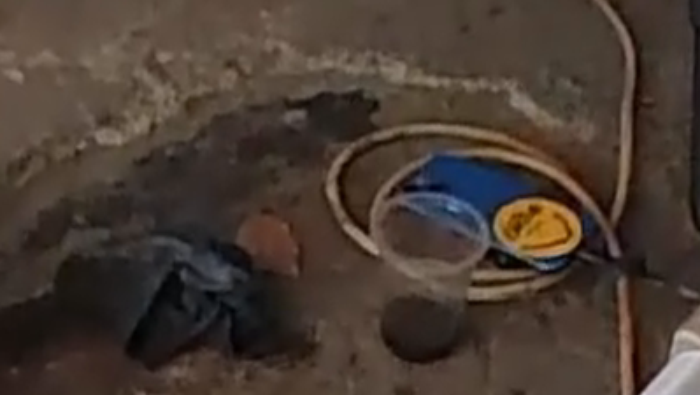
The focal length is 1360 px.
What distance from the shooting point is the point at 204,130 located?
1.023 m

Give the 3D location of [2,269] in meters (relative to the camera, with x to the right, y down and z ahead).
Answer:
(-0.226, 0.047, 0.910)

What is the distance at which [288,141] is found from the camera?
1026 millimetres

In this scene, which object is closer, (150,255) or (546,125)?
(150,255)

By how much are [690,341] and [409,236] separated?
0.610 ft

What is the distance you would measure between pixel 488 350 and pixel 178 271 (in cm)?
20.0

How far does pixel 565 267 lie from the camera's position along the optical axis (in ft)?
2.928

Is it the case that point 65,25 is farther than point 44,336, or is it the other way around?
point 65,25

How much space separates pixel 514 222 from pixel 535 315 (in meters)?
0.067

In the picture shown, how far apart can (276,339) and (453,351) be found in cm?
11.2

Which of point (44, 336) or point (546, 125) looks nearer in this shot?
point (44, 336)

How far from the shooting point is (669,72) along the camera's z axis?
1.084 meters

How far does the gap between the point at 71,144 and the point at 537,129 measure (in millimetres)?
350

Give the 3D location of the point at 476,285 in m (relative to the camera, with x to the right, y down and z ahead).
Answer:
(0.082, 0.057, 0.877)

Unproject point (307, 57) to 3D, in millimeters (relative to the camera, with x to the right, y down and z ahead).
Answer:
(-33, -111, 1087)

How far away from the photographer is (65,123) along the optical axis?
100.7 cm

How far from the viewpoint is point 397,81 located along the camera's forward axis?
1084 millimetres

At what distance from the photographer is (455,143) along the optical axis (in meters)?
1.023

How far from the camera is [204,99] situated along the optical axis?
3.404 ft

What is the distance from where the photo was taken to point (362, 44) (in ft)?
3.635

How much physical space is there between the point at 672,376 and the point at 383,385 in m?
0.180
